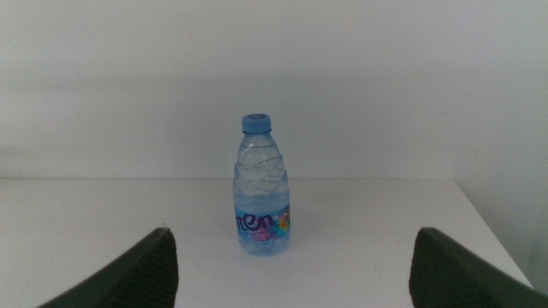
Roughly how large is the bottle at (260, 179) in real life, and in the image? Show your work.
Actual size ≈ 16.5 cm
Edge pixels: (258, 113), (263, 255)
Size in the image = √((263 - 258)² + (255 - 113)²) = 142 px
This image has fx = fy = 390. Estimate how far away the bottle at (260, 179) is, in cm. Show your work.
Distance = focal length · actual size / size in the image = 390 · 16.5 / 142 = 45.3 cm
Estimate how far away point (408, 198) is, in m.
0.579
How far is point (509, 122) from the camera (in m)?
0.581
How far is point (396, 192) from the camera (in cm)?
59.9
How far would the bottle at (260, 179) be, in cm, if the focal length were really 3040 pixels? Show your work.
Distance = focal length · actual size / size in the image = 3040 · 16.5 / 142 = 353.2 cm
